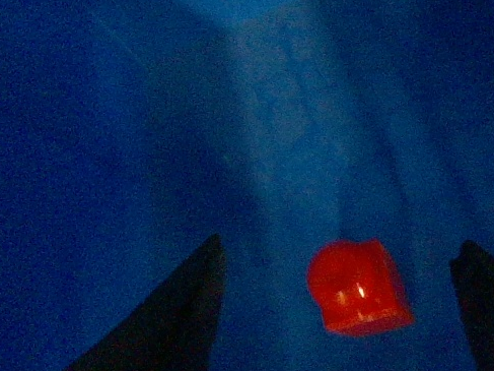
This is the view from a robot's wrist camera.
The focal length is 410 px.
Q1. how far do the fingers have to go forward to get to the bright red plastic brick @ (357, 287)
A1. 1.3 inches.

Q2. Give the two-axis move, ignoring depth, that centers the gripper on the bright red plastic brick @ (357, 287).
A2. 0.5 inches right, 2.0 inches down.

